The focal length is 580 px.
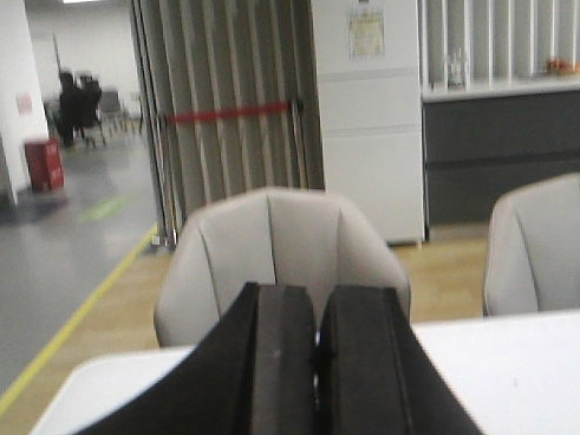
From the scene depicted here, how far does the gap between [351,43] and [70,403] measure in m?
2.754

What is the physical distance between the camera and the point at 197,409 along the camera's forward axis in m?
0.076

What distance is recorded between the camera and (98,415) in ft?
2.497

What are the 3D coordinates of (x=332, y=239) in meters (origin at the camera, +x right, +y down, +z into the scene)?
(0.088, 0.045, 1.192)

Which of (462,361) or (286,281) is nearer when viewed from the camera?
(462,361)

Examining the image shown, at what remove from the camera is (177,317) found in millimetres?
1086

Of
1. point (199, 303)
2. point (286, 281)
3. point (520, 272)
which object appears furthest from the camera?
point (286, 281)

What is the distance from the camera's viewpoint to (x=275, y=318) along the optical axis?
0.335ft

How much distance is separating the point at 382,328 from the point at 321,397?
0.016 meters

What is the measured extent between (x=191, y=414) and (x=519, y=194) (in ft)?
3.832

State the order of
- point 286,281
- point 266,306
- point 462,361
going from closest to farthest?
point 266,306 → point 462,361 → point 286,281

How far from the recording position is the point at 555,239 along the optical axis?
1097 millimetres

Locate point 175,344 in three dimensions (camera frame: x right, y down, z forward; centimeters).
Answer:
(-20.7, 23.0, 107.5)

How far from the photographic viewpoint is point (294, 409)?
8.1 centimetres

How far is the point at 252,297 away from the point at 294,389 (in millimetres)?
26

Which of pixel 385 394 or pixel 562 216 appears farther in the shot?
pixel 562 216

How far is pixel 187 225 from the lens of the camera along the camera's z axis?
1.211 meters

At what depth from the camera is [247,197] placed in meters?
1.251

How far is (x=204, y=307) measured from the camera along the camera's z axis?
3.758 ft

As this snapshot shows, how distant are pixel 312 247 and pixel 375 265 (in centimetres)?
14.0

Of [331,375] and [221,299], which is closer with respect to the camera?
[331,375]

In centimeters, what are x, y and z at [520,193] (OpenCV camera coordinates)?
(46.1, -4.8, 113.9)

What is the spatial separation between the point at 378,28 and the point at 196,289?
2.429 metres
